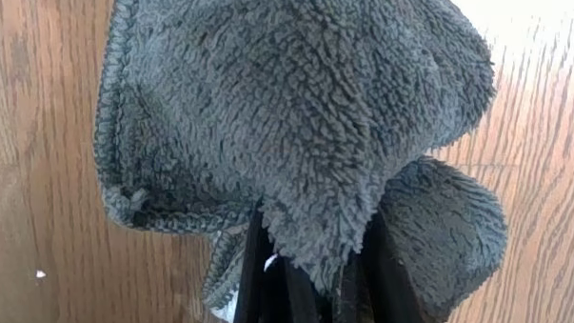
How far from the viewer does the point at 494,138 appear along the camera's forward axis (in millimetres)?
459

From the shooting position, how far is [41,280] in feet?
1.640

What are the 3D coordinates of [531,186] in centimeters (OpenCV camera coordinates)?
(18.2, 1.9, 47.0)

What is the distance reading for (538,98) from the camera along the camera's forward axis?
1.474 feet

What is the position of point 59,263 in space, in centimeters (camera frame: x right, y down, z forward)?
(-18.9, 8.4, 49.4)

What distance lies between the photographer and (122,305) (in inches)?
19.93

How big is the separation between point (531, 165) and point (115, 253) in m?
0.330

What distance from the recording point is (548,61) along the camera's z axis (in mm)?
441

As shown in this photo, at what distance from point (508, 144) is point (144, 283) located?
1.001 feet

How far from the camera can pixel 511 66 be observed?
17.40 inches

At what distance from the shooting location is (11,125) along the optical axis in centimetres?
45.6

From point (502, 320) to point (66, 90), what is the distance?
1.287 feet

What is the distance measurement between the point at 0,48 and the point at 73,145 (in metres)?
0.083

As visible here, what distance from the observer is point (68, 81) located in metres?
0.445

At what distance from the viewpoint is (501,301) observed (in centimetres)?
50.5

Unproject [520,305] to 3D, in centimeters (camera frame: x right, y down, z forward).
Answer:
(19.1, 11.9, 50.6)
